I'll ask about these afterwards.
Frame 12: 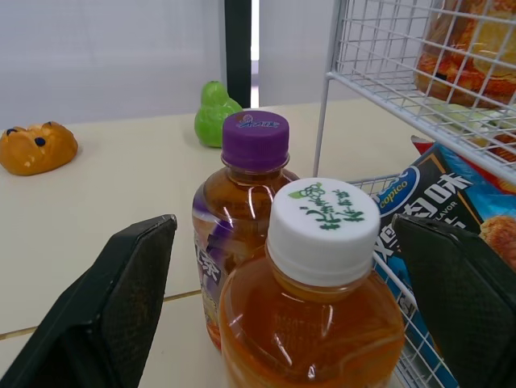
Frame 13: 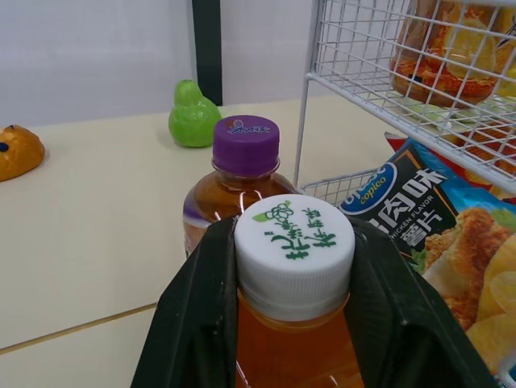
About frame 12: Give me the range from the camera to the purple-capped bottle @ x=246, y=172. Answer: 13.5 cm
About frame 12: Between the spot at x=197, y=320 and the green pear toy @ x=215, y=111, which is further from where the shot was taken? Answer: the green pear toy @ x=215, y=111
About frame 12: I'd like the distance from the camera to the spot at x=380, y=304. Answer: 8.6 cm
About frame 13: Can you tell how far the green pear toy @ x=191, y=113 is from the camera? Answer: 42.1 cm
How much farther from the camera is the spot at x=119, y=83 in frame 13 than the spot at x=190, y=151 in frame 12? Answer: 19.2 cm
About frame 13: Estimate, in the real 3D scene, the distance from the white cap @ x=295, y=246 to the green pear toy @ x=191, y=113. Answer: 37.7 cm
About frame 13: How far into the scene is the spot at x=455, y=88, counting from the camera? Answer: 17.4 cm
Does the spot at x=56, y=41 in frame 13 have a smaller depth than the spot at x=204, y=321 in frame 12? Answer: no
